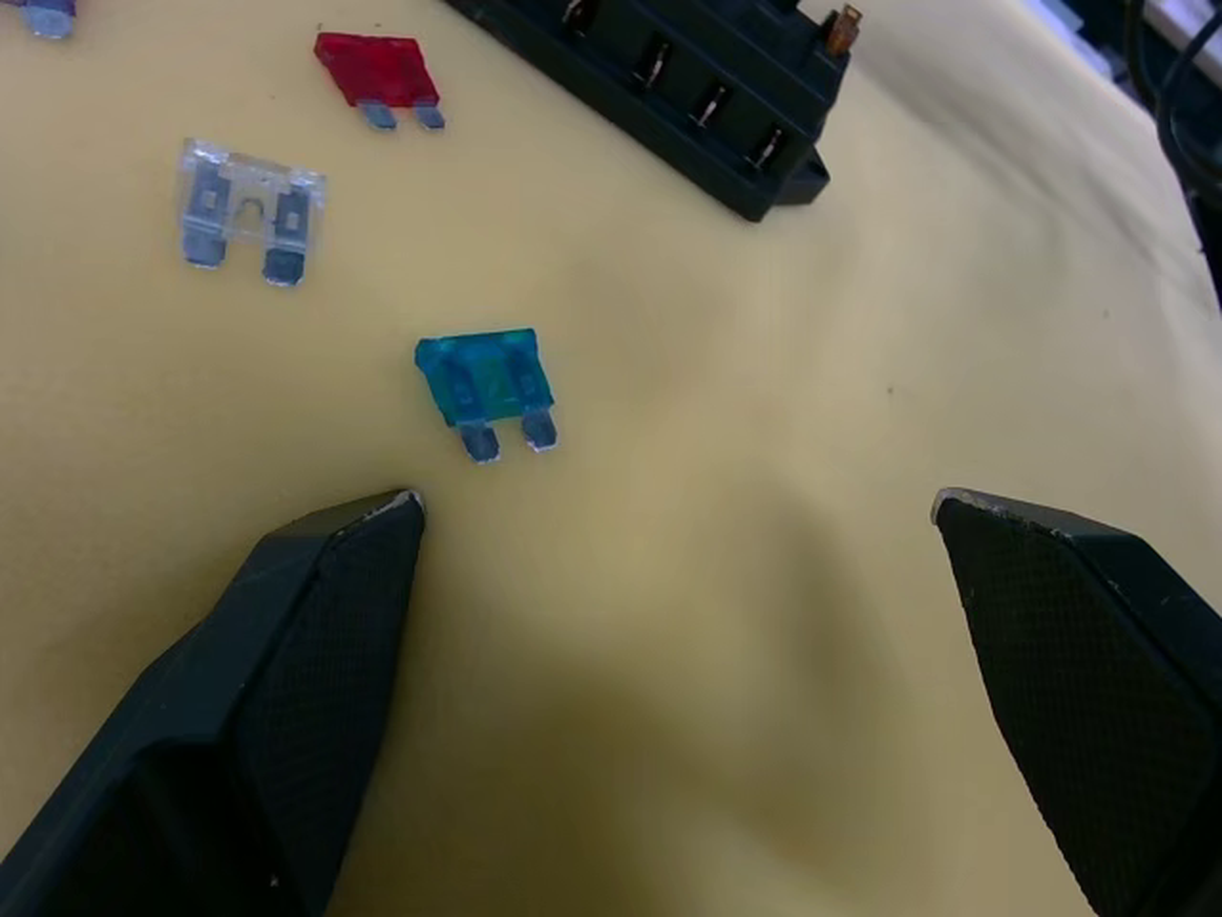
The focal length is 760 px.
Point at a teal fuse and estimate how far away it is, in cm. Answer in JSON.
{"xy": [487, 379], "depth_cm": 10.9}
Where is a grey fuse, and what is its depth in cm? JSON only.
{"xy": [252, 201], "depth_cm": 10.7}
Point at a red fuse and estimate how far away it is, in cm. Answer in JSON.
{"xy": [379, 71], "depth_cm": 13.3}
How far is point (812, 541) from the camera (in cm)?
11.9
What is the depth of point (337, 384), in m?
0.102
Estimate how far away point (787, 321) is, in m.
0.157
